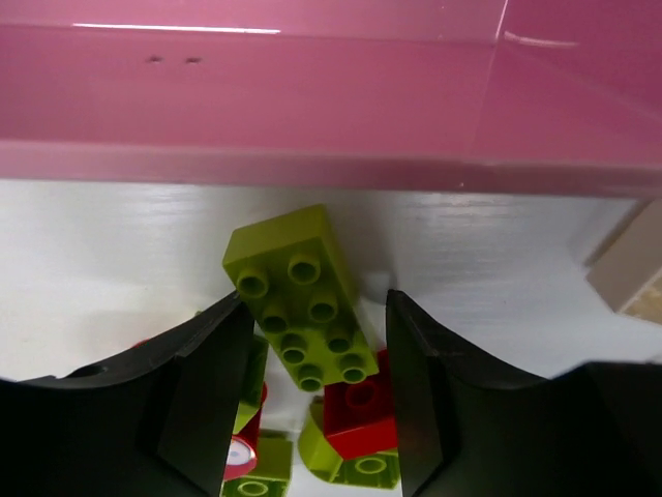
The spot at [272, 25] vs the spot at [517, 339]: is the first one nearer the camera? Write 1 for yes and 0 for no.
1
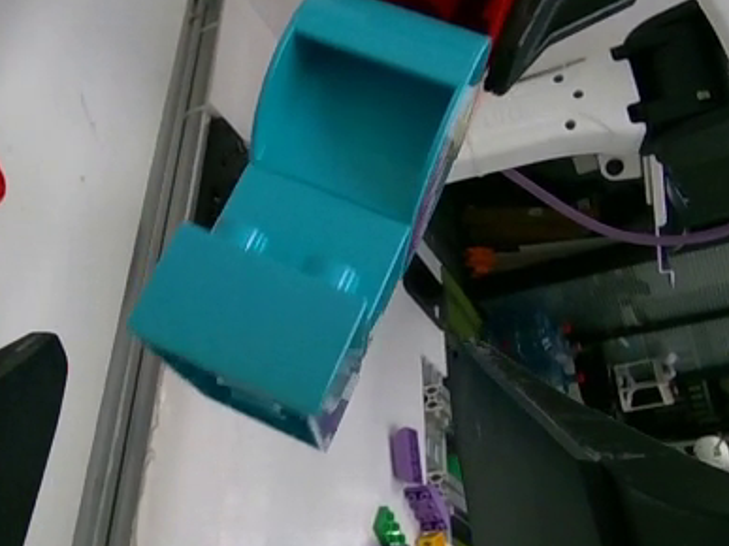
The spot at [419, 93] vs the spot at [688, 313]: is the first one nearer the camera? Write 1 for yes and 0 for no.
1
